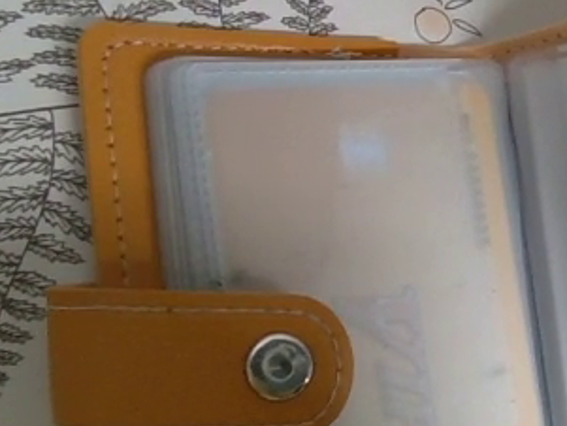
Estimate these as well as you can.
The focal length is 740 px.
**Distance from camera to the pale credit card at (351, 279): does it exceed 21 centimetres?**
no

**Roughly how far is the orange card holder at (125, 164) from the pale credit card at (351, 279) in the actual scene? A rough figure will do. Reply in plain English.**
The orange card holder at (125, 164) and the pale credit card at (351, 279) sit about 4 centimetres from each other.

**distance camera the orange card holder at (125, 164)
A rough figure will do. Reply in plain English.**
The estimated depth of the orange card holder at (125, 164) from the camera is 12 centimetres.

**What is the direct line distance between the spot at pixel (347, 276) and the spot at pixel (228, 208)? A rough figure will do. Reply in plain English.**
Going straight from the spot at pixel (347, 276) to the spot at pixel (228, 208) covers 2 centimetres.

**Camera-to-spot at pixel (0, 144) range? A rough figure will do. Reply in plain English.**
From the viewpoint of this photo, the spot at pixel (0, 144) is 12 centimetres away.

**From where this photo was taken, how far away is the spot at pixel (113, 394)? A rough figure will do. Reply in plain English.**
The spot at pixel (113, 394) is at a depth of 11 centimetres.

